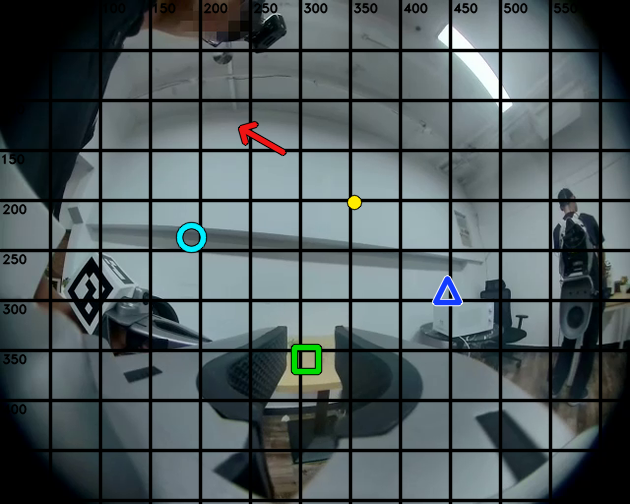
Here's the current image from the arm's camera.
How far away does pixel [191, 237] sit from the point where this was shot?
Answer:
39.5 in.
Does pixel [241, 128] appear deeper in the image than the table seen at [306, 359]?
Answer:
Yes.
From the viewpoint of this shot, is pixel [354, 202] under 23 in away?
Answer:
No.
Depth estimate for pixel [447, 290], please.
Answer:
59.7 in.
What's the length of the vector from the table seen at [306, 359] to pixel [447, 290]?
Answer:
76.5 in.
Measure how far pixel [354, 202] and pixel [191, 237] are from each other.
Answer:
55.4 in.
